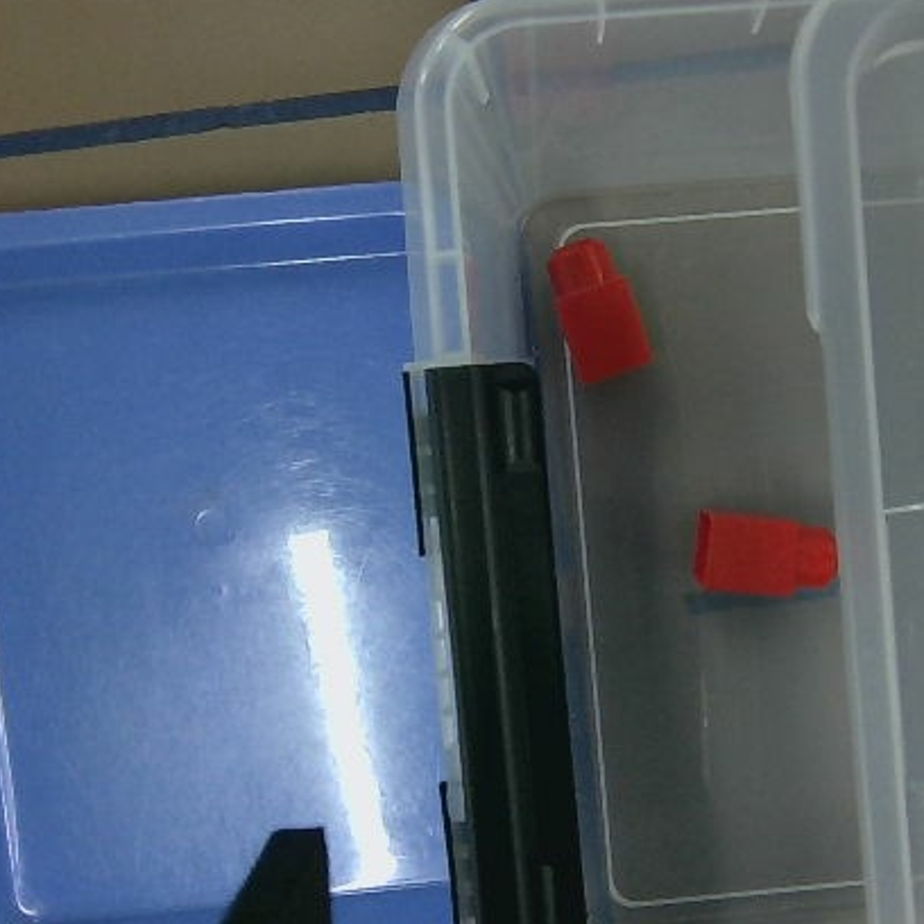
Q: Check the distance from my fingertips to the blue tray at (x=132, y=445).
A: I estimate 369 millimetres.
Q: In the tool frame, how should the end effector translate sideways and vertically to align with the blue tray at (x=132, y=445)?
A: You'd move 206 millimetres left and 32 millimetres up.
